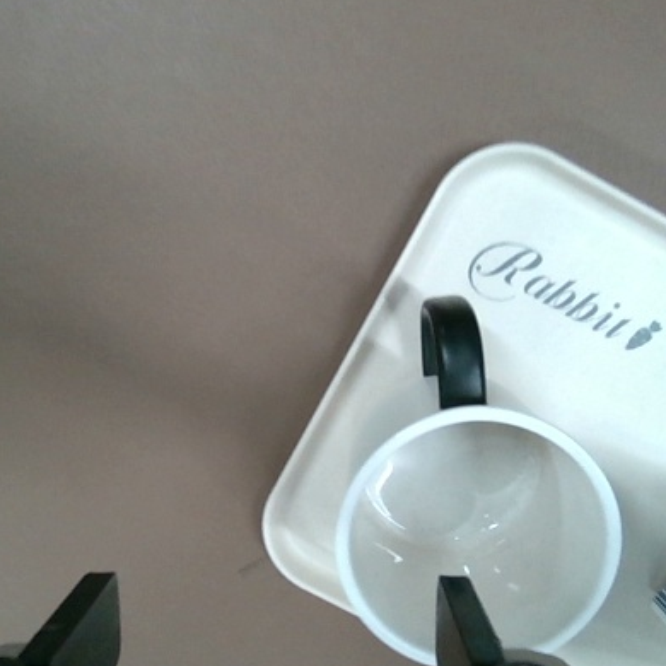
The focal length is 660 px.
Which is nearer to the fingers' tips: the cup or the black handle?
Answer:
The black handle, it's closer.
